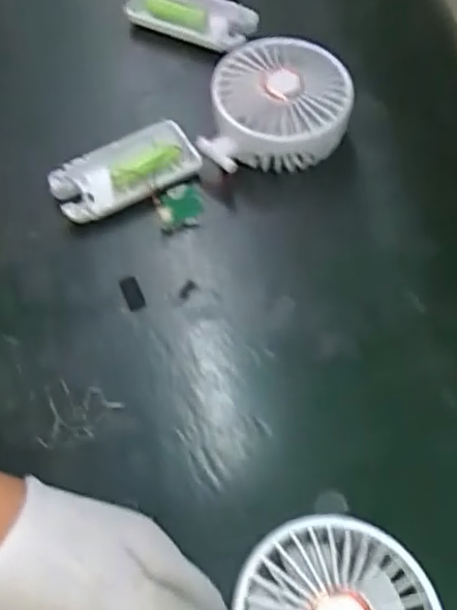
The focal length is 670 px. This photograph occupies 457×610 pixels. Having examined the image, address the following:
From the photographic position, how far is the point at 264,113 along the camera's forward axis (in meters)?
0.42

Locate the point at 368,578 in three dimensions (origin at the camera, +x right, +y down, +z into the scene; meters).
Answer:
(0.061, 0.120, 0.298)

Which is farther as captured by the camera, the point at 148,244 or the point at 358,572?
the point at 148,244

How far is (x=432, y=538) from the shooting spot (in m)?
0.35

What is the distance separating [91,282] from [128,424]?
94 millimetres

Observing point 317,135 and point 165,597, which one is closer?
point 165,597

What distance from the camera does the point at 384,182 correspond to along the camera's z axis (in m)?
0.44

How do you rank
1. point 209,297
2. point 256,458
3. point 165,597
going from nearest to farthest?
point 165,597 < point 256,458 < point 209,297

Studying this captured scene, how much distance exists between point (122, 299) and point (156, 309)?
22mm

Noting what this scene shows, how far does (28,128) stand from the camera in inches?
17.65

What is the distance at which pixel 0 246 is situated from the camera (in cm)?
42.0

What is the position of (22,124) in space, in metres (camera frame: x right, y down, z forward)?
(-0.144, -0.126, 0.452)

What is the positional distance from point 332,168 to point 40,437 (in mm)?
254

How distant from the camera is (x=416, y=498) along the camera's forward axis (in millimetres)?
357

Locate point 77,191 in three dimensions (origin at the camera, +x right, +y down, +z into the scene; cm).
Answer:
(-10.1, -7.5, 43.2)

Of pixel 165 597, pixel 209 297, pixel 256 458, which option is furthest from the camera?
pixel 209 297

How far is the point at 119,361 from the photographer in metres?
0.39

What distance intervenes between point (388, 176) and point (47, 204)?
225mm

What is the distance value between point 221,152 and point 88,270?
0.375 feet

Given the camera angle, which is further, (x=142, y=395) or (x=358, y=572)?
(x=142, y=395)

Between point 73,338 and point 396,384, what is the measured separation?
190mm

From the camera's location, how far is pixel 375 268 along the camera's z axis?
0.41m

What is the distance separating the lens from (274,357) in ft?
1.29
